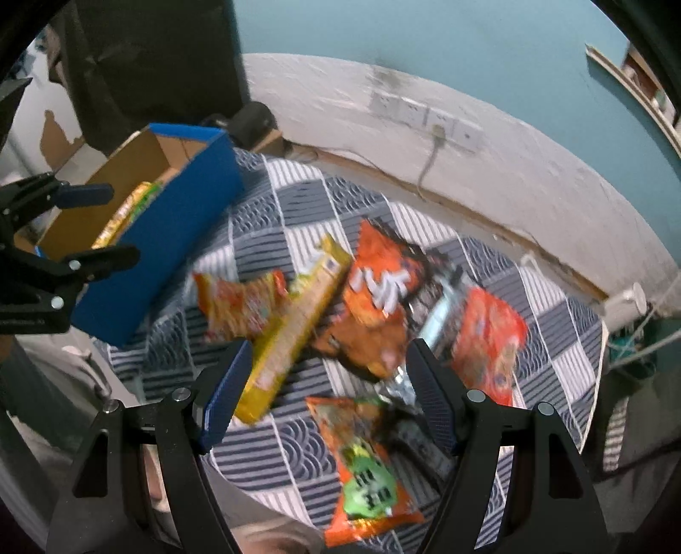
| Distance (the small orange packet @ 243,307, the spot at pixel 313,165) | 74.8 centimeters. |
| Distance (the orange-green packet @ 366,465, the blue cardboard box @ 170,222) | 30.4 centimeters. |
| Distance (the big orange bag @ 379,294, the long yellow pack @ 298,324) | 7.8 centimeters. |
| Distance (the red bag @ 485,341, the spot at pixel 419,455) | 13.3 centimeters. |
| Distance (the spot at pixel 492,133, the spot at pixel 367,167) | 43.4 centimeters. |
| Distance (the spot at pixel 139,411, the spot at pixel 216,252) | 25.7 centimeters. |
